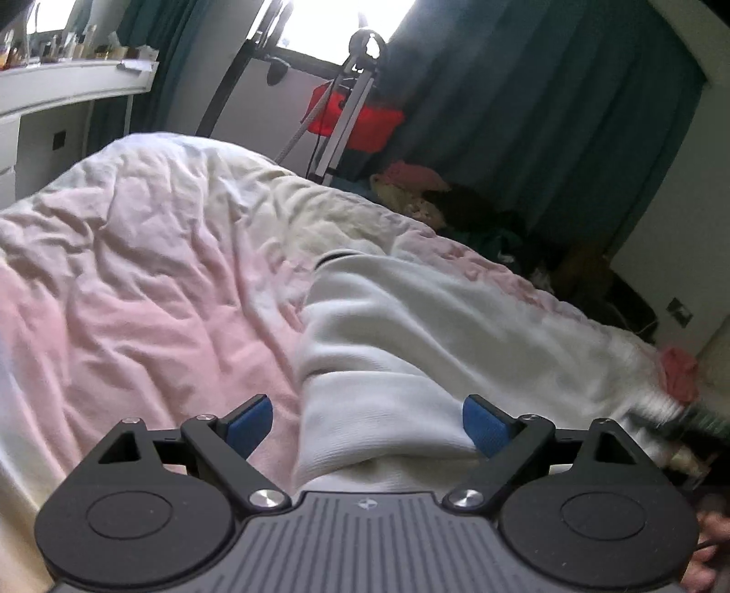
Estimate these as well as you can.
Q1. how far away is the metal stand at pixel 346,116 from the camera in this shot
A1. The metal stand at pixel 346,116 appears at a camera distance of 93.1 cm.

Q2. camera to pixel 195,102 distance pls
A2. The picture puts pixel 195,102 at a depth of 128.7 cm.

Q3. Is distance camera to pixel 232,342 smaller than 60 cm?
A3. Yes

Q4. Relative to pixel 85,269, how far back does pixel 514,186 sit?
A4. How much farther pixel 514,186 is than pixel 85,269 from the camera: 121.7 cm.

Q5. Of pixel 506,132 and pixel 207,311, which one is farther from the camera?
A5. Checking pixel 207,311 against pixel 506,132, the farther from the camera turns out to be pixel 506,132.

